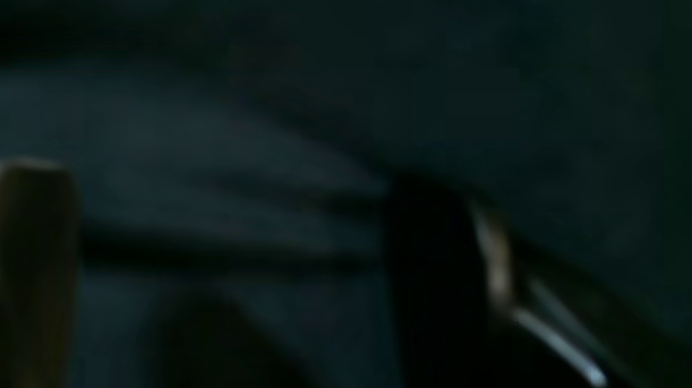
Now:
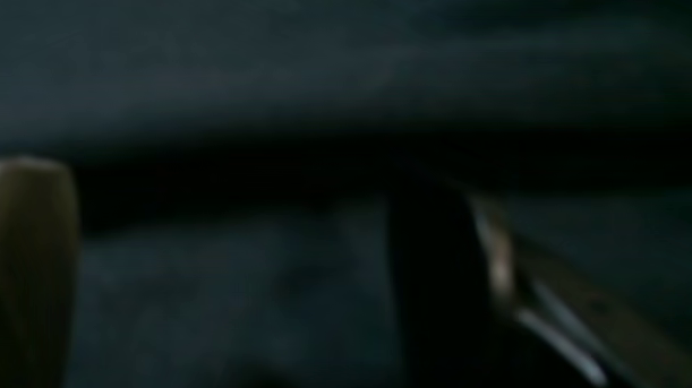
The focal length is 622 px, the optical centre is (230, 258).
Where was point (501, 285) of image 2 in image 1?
on the gripper
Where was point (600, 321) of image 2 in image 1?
on the gripper
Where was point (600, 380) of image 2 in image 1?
on the gripper
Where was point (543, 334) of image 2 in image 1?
on the gripper
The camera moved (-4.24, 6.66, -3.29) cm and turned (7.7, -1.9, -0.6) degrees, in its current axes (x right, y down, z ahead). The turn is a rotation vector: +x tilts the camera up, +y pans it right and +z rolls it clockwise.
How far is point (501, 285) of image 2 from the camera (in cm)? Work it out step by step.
Same point in image 1: it moves with the camera, so can't triangulate
Depth by eye: about 7.6 cm
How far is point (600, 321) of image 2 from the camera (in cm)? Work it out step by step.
Same point in image 1: it moves with the camera, so can't triangulate
Depth by eye: about 6.9 cm
